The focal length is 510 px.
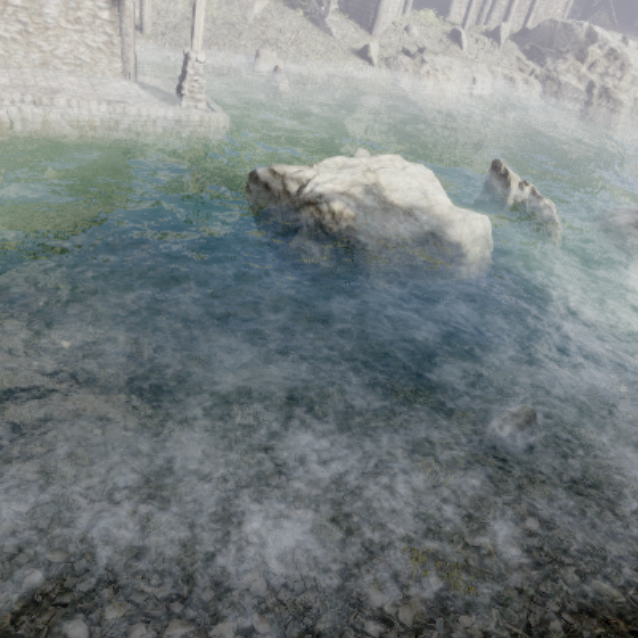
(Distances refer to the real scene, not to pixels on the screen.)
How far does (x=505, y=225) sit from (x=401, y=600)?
562 inches

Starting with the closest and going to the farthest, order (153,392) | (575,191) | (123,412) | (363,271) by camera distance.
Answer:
(123,412) < (153,392) < (363,271) < (575,191)

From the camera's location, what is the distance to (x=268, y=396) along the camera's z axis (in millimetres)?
8621

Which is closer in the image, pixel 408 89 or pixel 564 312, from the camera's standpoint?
pixel 564 312

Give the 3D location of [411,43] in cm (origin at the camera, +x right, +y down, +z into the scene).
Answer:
(482, -1442, 2961)

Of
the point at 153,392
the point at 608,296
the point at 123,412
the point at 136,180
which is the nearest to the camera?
the point at 123,412

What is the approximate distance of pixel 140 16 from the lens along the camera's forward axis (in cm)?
2238

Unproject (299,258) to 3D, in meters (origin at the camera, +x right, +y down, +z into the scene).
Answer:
(-0.50, -1.40, 12.78)

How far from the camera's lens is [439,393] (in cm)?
963

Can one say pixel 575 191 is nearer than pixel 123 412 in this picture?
No

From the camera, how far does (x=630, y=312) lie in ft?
49.5

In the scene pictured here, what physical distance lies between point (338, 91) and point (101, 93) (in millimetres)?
10822

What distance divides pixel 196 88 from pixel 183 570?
16.0 metres

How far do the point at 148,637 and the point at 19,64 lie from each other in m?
18.0

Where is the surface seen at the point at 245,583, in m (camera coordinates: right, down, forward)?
(-0.83, 3.00, 5.39)

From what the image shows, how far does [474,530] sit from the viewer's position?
664cm

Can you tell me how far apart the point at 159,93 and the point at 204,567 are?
16.6 metres

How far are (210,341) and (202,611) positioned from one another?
545 centimetres

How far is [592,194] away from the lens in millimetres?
22771

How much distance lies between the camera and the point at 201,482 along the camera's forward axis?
263 inches

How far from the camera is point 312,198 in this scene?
1277 centimetres

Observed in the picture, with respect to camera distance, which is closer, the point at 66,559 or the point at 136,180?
the point at 66,559

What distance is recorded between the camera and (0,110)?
14.5 m
